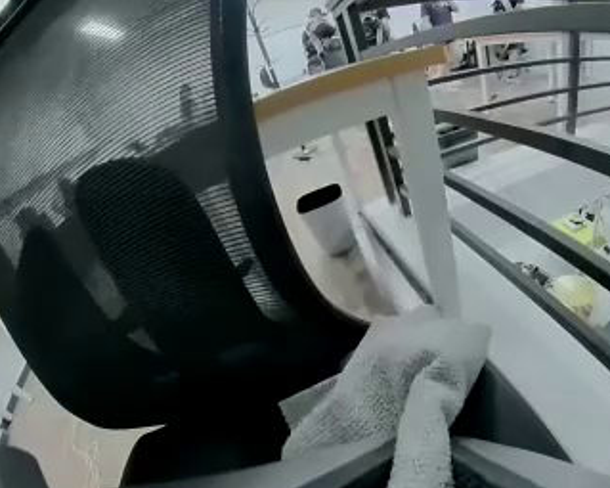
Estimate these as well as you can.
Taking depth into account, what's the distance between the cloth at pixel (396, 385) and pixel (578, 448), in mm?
595 millimeters

